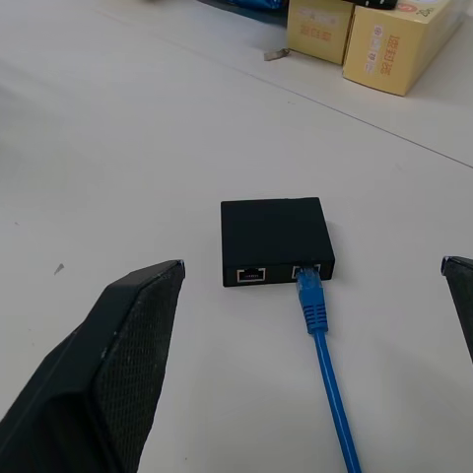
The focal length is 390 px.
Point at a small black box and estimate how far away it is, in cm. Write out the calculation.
Location: (272, 236)
Edge pixels: (222, 244), (329, 238)
Apparent size = sqrt((329 - 222)^2 + (244 - 238)^2) = 107 px
Real size ≈ 5.6 cm
Depth = focal length * real size / apparent size = 390 * 5.6 / 107 = 20.4 cm
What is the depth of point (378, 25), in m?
0.309
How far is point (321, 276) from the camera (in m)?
0.204
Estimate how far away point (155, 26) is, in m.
0.410
